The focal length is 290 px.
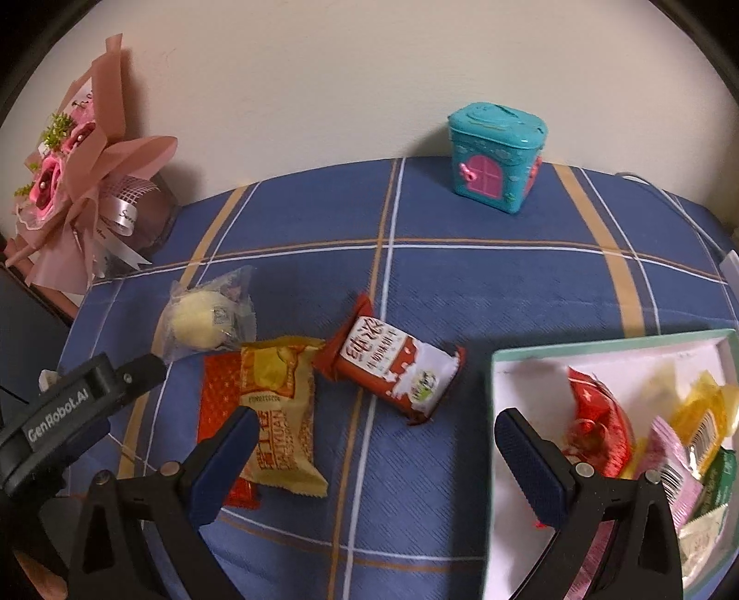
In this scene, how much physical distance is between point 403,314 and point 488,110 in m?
0.200

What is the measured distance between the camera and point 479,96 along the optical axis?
22.0 centimetres

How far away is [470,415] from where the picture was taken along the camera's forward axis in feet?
0.515

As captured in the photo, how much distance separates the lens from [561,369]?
154 millimetres

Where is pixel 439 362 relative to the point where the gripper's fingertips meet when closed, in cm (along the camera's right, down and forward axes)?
(3.5, -1.6, 2.3)

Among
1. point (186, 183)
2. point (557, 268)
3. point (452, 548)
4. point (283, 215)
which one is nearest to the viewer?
point (452, 548)

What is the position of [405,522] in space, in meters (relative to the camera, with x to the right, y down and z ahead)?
(0.018, 0.114, 0.134)

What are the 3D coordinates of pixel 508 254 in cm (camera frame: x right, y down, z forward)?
(10.7, -5.6, 20.4)

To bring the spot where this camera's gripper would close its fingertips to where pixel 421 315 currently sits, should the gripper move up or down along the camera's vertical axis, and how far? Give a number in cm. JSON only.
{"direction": "up", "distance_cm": 4.3}

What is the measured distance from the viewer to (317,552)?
5.16 inches

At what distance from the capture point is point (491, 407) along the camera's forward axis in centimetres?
13.6

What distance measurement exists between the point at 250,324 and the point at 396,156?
0.848ft

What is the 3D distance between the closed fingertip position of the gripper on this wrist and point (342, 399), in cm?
5.5

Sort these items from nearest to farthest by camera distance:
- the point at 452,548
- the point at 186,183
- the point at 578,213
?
1. the point at 452,548
2. the point at 578,213
3. the point at 186,183

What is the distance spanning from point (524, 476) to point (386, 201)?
0.255m

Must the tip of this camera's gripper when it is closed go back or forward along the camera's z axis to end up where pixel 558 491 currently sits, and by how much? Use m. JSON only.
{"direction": "back", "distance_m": 0.075}

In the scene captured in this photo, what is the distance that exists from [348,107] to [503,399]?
32.7 centimetres

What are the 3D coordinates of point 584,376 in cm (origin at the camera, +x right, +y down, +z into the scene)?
(11.0, 2.7, 11.7)

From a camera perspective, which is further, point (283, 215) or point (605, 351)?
point (283, 215)

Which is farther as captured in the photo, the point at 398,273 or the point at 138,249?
the point at 138,249

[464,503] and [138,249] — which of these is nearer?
[464,503]

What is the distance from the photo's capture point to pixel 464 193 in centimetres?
24.4

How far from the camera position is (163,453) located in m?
0.177

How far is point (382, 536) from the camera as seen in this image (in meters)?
0.132

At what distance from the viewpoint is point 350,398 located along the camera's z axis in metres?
0.178

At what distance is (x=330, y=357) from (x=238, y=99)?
0.338 metres

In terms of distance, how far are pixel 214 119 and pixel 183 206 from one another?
0.603ft
